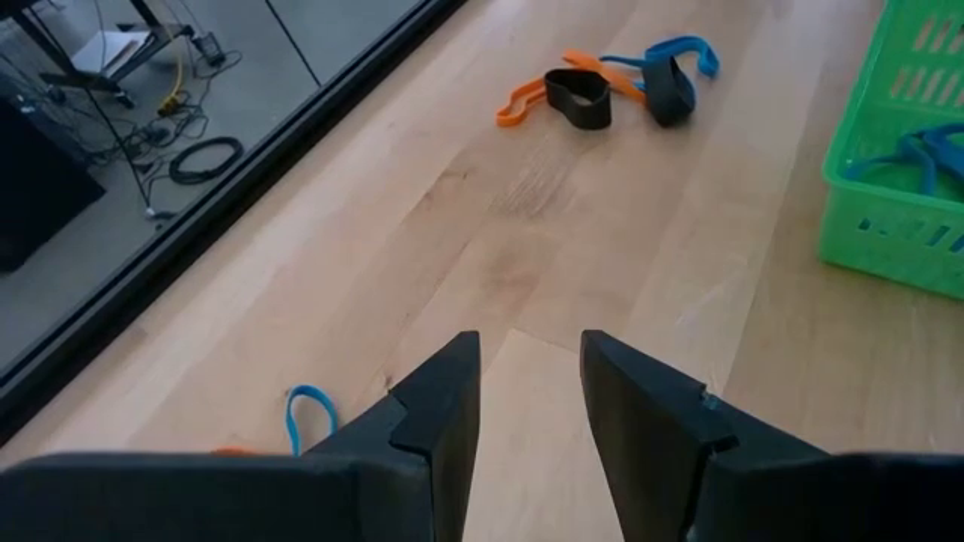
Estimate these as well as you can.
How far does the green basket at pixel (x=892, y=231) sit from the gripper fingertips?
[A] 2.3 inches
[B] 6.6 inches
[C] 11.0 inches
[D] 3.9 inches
B
